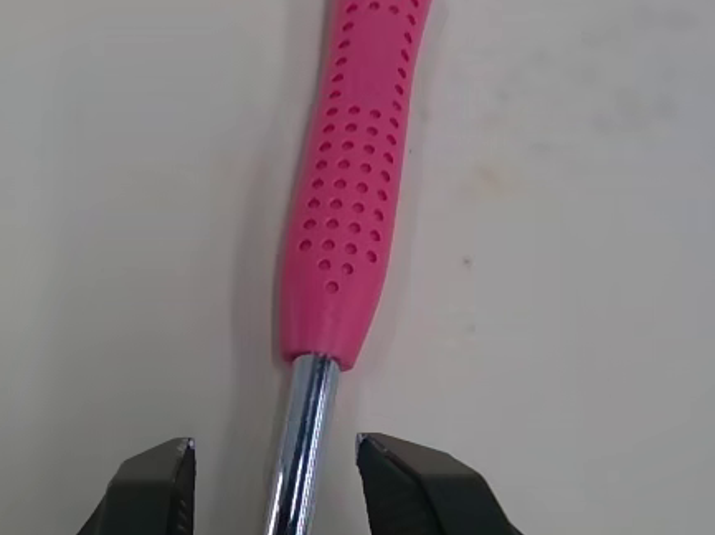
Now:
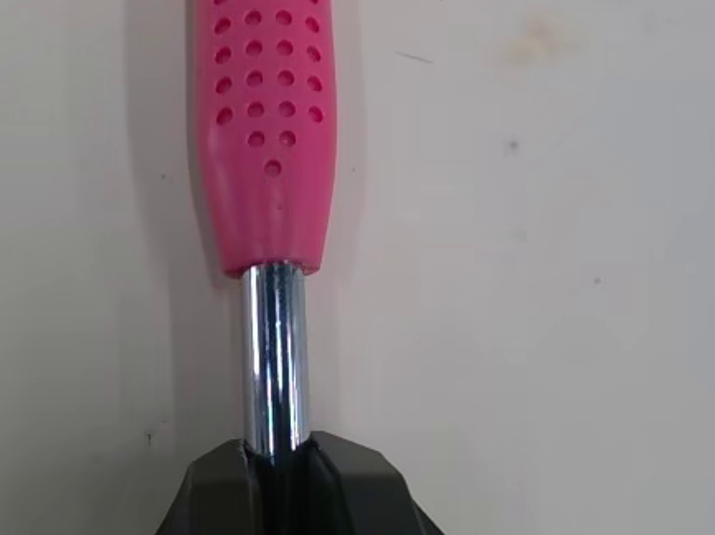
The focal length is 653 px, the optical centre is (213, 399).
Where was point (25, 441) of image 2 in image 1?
[62, 477]
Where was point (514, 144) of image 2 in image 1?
[452, 262]
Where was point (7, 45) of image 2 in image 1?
[69, 183]
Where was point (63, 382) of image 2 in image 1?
[94, 433]
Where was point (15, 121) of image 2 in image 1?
[71, 238]
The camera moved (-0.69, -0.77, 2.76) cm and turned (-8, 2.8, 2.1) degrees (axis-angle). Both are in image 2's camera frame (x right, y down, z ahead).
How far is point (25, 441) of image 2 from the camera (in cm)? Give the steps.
Same point in image 1: (62, 477)
Lens distortion: small
Without the rotation = (62, 477) rotated by (8, -2.8, -2.1) degrees = (31, 392)
Shift in y = 392 - 441 = -49 px
Pixels from centre = 392 - 399 = -7 px
Depth = (focal length * move down - pixels from centre * move ahead) / shift = (653 * (-0.77) - (-7) * 2.76) / (-49) = (-502.81 - (-19.32)) / (-49) = -483.49 / (-49) = 9.9 cm
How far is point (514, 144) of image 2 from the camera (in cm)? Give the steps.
Same point in image 1: (452, 262)
Lens distortion: small
Without the rotation = (452, 262) rotated by (8, -2.8, -2.1) degrees = (418, 158)
Shift in x = 418 - 514 = -96 px
Pixels from centre = 418 - 213 = 205 px
Depth = (focal length * move right - pixels from centre * move ahead) / shift = (653 * (-0.69) - 205 * 2.76) / (-96) = (-450.57 - 565.8) / (-96) = -1016.37 / (-96) = 10.6 cm
